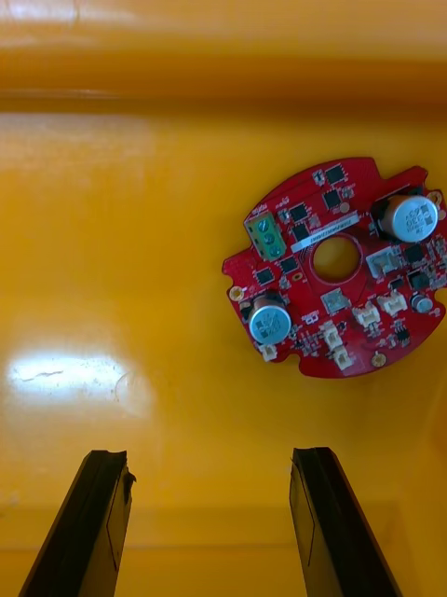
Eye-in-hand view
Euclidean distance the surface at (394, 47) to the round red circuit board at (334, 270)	9.1 cm
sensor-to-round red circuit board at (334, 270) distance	15.0 cm
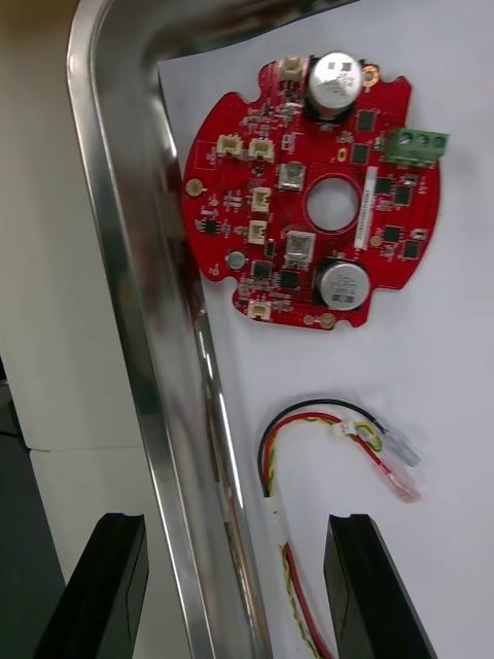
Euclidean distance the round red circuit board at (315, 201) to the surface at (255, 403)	8.4 cm
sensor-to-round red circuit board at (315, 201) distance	14.7 cm
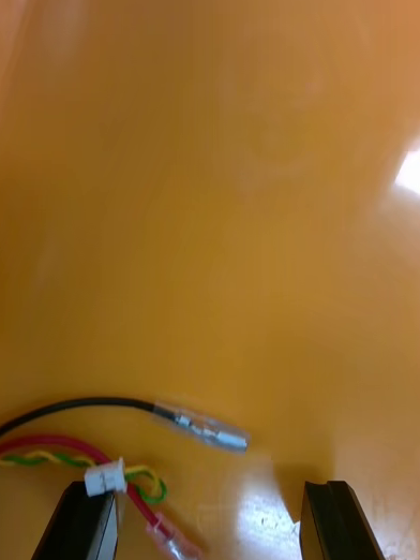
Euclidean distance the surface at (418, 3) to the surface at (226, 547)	12.8 cm
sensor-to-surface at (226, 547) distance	10.4 cm
